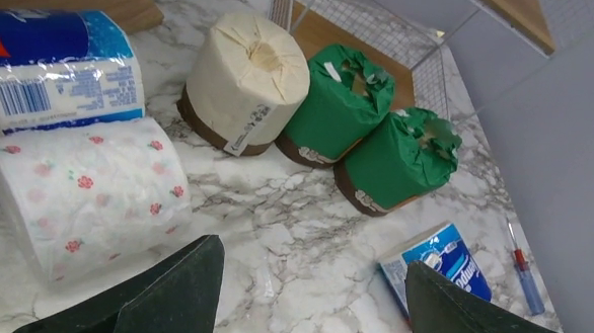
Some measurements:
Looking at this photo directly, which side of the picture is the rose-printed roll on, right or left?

Left

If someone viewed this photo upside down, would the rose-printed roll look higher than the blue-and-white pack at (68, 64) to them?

Yes

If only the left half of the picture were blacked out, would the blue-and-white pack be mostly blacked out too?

Yes

